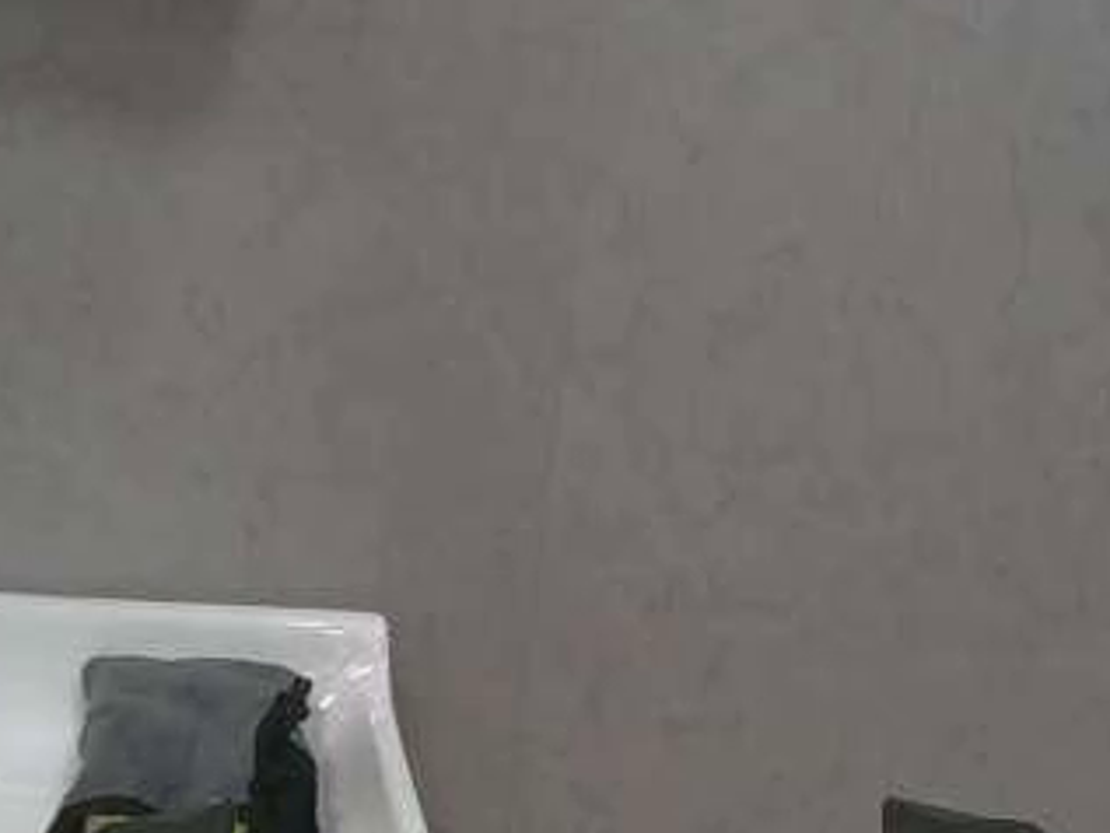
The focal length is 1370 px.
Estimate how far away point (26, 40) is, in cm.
64.7
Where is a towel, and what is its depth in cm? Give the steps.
Location: (183, 771)
Opposite edges: (77, 762), (315, 780)
Span in pixels = √((315 − 77)² + (780 − 762)²) = 239 px
Real span ≈ 10.1 cm
Depth = focal length × real span / span in pixels = 1370 × 10.1 / 239 = 57.9 cm
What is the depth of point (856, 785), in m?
0.83
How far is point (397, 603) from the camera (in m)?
0.75
